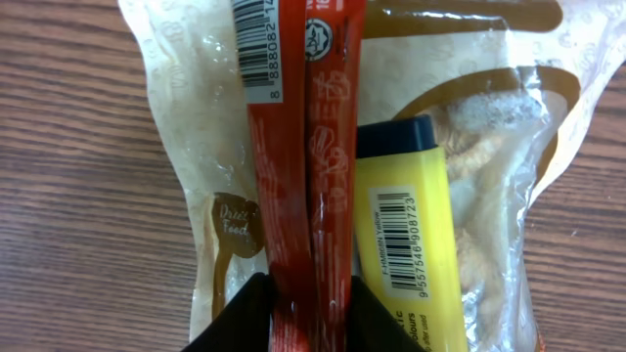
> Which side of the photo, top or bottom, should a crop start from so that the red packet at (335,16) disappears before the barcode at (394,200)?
top
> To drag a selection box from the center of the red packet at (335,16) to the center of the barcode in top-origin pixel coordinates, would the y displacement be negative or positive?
positive
